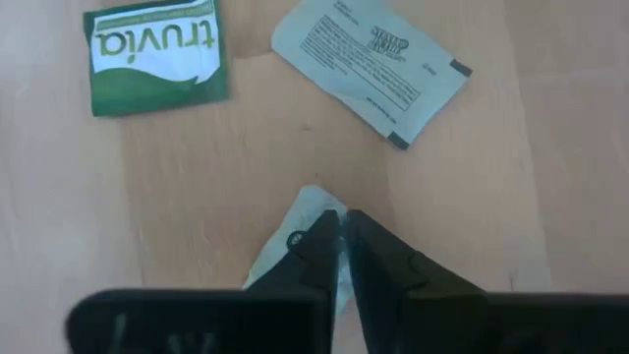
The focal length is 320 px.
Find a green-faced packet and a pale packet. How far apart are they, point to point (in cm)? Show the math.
Green-faced packet: pixel (155, 54), depth ≈ 11.4 cm
Pale packet: pixel (308, 205), depth ≈ 11.2 cm
Offset across the image ≈ 7.7 cm
Depth offset = 11.4 - 11.2 = 0.2 cm
Total distance = √(offset across the image² + depth offset²) = √(7.7² + 0.2²) = 7.7 cm
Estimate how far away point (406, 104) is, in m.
0.105
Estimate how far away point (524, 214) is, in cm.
10.5
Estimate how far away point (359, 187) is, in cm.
11.0
